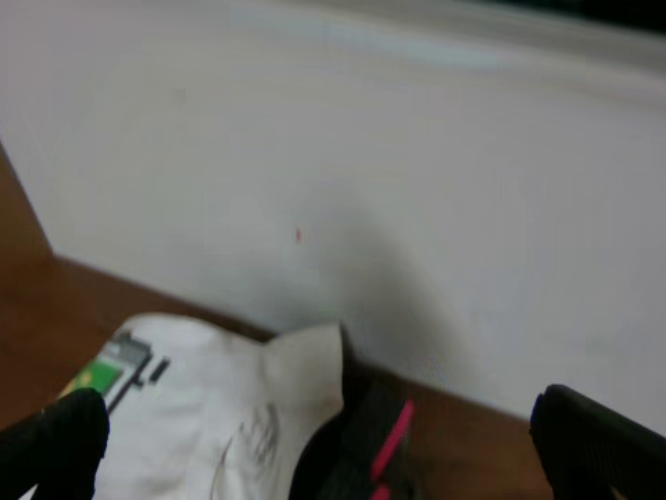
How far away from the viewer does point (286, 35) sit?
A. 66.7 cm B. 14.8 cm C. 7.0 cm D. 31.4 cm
D
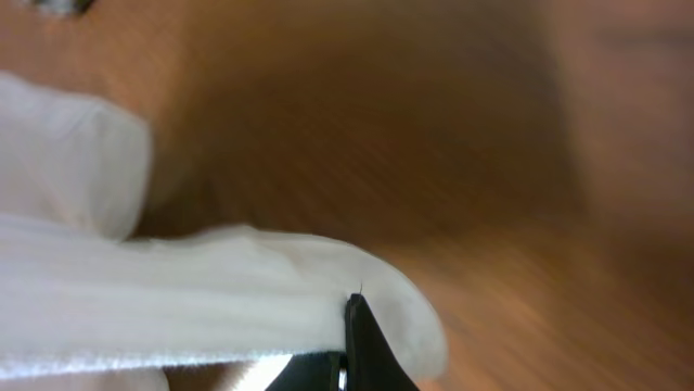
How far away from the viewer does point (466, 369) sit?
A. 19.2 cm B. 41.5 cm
A
